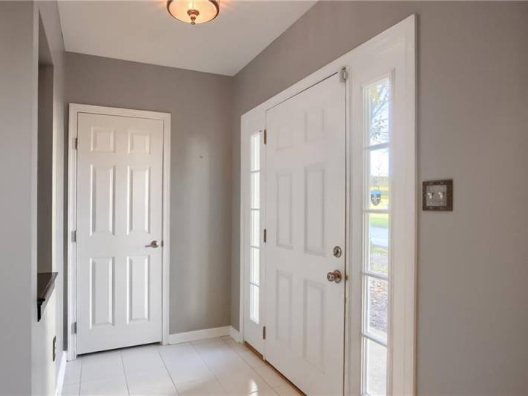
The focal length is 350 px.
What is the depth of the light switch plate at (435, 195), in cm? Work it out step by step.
Edge pixels: (438, 179), (438, 211)
Actual size ~ 12.9 cm
Size in the image = 211 - 179 = 32 px
Distance from the camera = focal length * actual size / size in the image = 350 * 12.9 / 32 = 141.1 cm
